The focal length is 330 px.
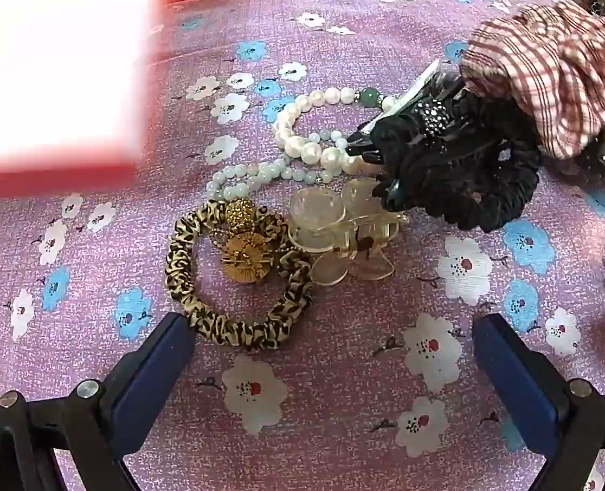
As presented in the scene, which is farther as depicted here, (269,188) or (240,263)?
(269,188)

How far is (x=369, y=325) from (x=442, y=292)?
0.031 m

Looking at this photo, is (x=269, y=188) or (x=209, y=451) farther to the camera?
(x=269, y=188)

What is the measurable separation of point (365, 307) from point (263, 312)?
37mm

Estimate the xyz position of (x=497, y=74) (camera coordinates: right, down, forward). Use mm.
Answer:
(57, -50, 76)

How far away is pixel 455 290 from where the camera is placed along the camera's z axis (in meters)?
0.118

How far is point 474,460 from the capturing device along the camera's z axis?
0.284 feet

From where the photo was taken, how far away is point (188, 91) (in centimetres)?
19.6

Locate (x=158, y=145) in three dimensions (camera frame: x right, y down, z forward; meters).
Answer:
(-0.083, -0.055, 0.172)

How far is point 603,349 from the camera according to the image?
0.094 metres

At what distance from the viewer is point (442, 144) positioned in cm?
8.9

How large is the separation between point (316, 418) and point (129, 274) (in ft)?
0.319

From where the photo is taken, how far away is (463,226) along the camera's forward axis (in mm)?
89

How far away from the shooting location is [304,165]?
0.152 meters

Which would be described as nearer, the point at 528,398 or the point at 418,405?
the point at 528,398

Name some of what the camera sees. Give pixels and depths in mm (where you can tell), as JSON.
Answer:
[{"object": "floral desk", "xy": [365, 20], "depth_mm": 234}, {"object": "red box", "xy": [12, 37]}, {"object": "leopard scrunchie", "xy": [238, 286], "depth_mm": 128}]

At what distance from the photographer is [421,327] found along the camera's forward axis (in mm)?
113

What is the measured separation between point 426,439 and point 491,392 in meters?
0.029
